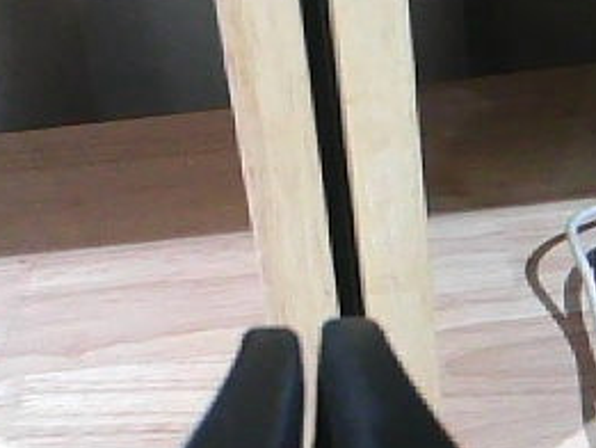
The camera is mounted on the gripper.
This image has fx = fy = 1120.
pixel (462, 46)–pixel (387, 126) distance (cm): 39.2
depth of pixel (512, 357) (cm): 38.6
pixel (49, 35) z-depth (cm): 65.2
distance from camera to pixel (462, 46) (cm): 63.8
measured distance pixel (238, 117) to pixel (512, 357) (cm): 17.2
